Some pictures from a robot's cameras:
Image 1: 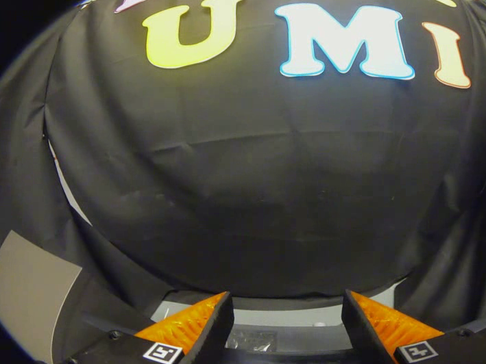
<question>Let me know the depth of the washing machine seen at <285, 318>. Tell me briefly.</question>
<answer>84.4 cm.</answer>
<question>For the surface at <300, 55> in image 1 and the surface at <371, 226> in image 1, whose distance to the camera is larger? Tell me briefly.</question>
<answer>That's the surface at <371, 226> in image 1.</answer>
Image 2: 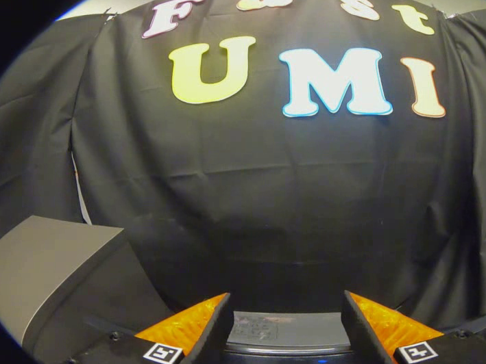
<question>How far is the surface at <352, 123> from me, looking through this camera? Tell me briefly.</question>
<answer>It's about 66.4 cm away.</answer>
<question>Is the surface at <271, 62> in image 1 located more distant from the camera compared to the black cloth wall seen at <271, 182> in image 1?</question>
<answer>No</answer>
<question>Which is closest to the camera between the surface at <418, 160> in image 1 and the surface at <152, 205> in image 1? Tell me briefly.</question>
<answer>The surface at <418, 160> in image 1 is closer to the camera.</answer>
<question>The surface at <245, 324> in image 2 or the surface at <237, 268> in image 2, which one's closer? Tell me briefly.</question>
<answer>That would be the surface at <245, 324> in image 2.</answer>
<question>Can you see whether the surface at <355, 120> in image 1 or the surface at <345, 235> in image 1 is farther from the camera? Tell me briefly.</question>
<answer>That would be the surface at <345, 235> in image 1.</answer>
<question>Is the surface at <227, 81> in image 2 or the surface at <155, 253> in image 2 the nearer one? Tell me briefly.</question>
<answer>the surface at <227, 81> in image 2</answer>
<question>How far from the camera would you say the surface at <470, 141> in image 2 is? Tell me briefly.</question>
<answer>Roughly 49.8 cm.</answer>
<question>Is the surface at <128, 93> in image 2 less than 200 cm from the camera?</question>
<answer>Yes</answer>
